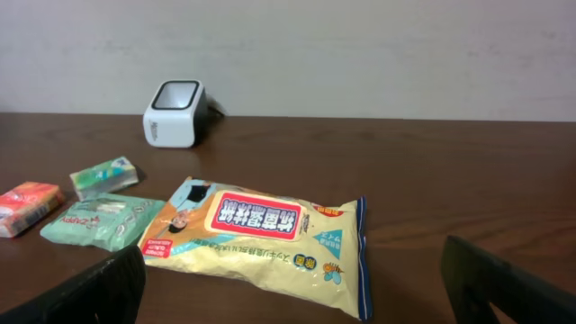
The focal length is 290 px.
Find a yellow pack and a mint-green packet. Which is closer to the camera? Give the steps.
Yellow pack: at (283, 243), depth ≈ 25.4 cm
Mint-green packet: at (104, 220), depth ≈ 30.4 cm
Comparison: 25.4 < 30.4
Answer: yellow pack
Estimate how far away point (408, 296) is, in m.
0.256
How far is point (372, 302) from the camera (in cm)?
25.2
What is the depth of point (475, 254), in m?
0.080
